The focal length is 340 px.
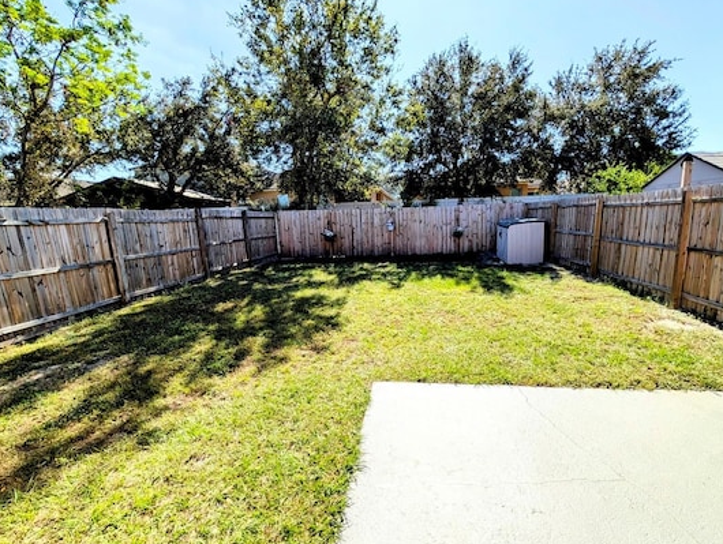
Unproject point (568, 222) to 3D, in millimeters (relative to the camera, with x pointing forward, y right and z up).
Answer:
(7785, 4970, 1181)

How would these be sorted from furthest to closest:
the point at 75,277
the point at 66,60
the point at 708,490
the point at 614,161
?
1. the point at 614,161
2. the point at 66,60
3. the point at 75,277
4. the point at 708,490

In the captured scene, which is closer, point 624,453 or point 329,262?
point 624,453

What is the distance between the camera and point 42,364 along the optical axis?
3.81 m

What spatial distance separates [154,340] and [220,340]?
0.79 m

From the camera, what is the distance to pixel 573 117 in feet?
61.2

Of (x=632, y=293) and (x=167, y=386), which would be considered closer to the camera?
(x=167, y=386)

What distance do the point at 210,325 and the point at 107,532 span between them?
3.16 m

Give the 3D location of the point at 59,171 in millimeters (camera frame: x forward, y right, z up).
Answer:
(13758, -11273, 3822)

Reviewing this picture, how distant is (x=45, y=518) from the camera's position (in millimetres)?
1882

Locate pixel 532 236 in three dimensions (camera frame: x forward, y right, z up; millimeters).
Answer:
(8357, 4390, 911)

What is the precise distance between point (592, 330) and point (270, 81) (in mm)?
12962

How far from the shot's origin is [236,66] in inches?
517

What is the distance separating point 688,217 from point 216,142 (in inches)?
734

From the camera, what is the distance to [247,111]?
41.5ft

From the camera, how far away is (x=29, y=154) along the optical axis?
11446 millimetres

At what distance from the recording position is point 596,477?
184cm

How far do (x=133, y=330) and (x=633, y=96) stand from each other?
81.9 feet

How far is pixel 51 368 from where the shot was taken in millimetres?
3707

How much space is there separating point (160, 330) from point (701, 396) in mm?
5703

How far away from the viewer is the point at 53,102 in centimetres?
1015

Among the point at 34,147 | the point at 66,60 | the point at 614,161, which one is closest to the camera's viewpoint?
the point at 66,60

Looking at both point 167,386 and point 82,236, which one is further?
point 82,236
